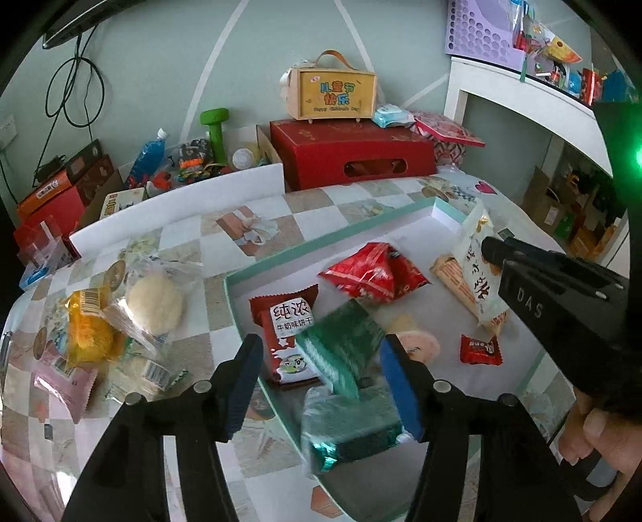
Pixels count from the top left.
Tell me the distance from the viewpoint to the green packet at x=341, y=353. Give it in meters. 0.145 m
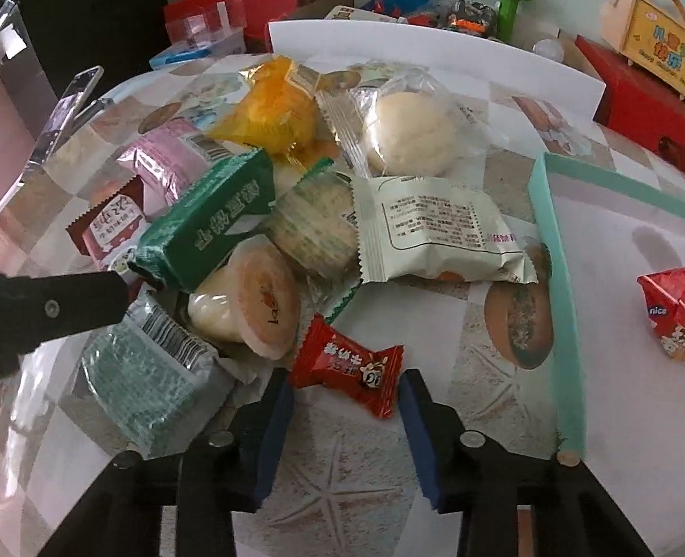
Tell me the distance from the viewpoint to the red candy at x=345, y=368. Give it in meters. 0.114 m
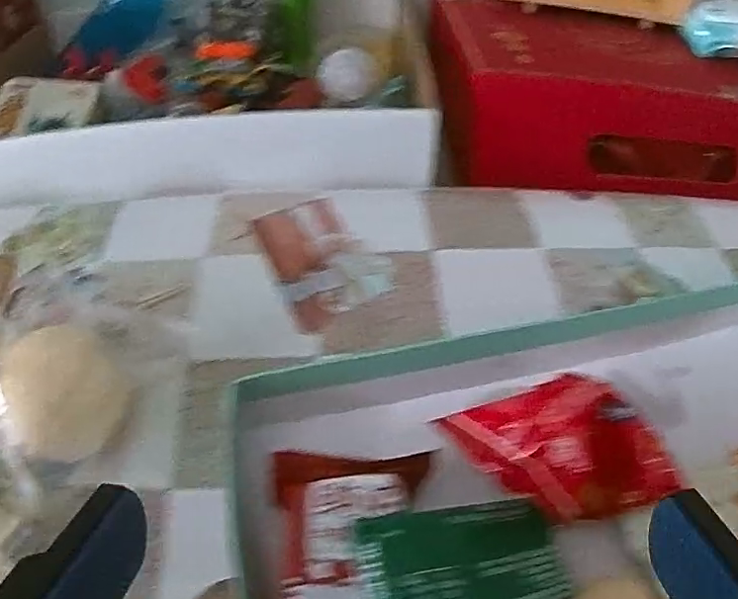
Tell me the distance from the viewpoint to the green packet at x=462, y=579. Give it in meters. 0.158 m
